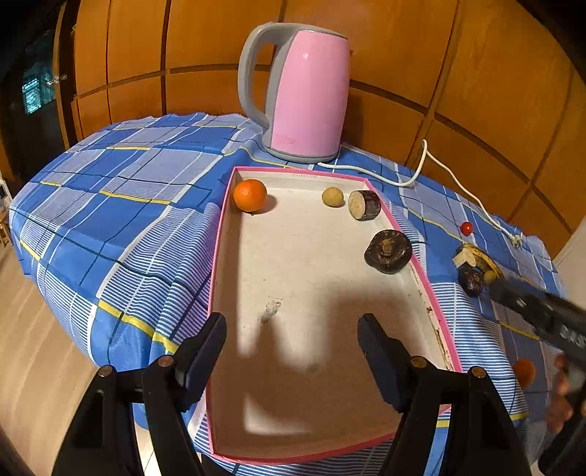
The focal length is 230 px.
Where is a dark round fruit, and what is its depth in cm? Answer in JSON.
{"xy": [388, 250], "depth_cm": 20.8}
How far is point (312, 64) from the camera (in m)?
0.241
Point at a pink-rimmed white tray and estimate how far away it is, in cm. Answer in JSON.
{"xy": [221, 234], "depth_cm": 19.6}
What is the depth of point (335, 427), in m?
0.121
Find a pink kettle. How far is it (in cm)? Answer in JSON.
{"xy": [307, 95], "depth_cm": 27.8}
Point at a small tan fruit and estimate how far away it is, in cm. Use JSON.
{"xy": [332, 196], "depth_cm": 27.4}
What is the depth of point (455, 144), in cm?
39.0
